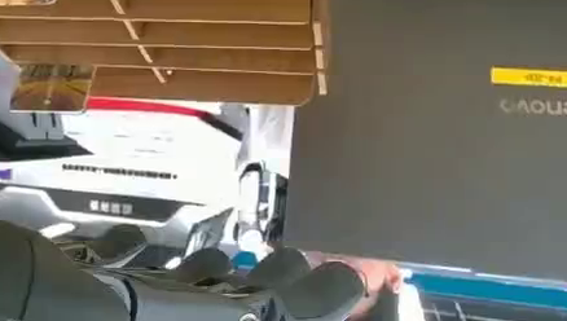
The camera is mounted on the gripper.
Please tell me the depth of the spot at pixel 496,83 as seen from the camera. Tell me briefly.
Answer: Approximately 43.8 cm.
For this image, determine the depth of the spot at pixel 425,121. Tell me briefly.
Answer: It's about 43.4 cm away.
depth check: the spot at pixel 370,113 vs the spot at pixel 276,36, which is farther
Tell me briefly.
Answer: That's the spot at pixel 370,113.
